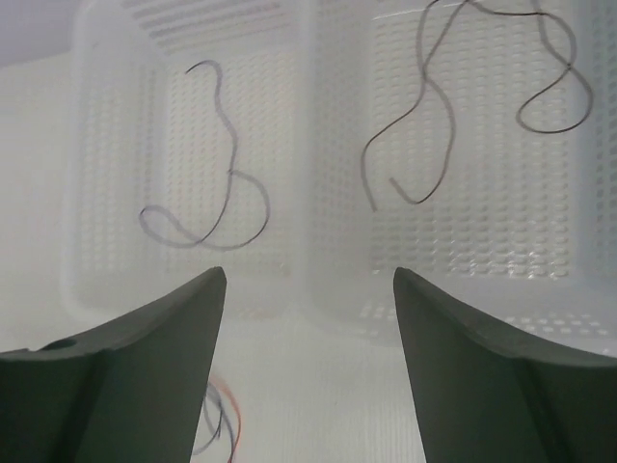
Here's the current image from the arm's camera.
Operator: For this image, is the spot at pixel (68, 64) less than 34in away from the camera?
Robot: yes
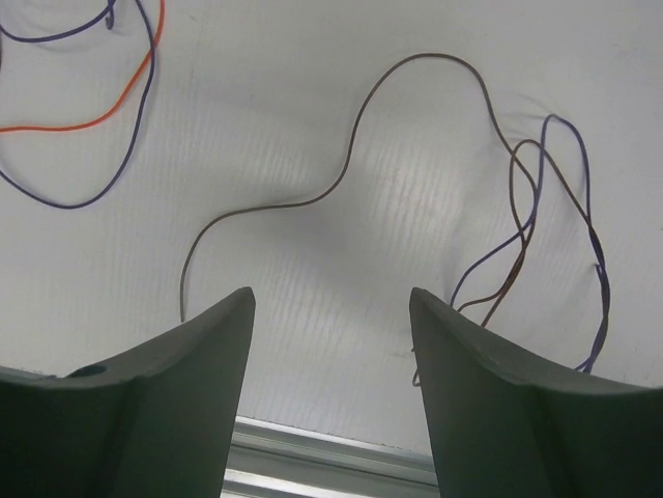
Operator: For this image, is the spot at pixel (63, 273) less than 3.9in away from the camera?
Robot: no
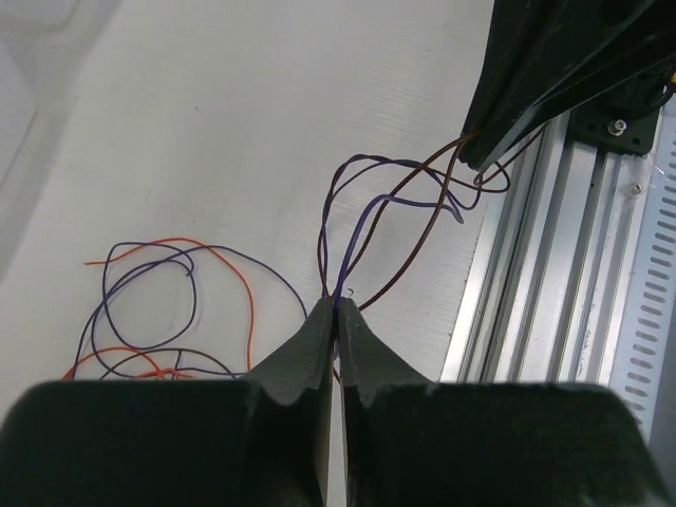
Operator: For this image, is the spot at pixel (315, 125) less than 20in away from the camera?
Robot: yes
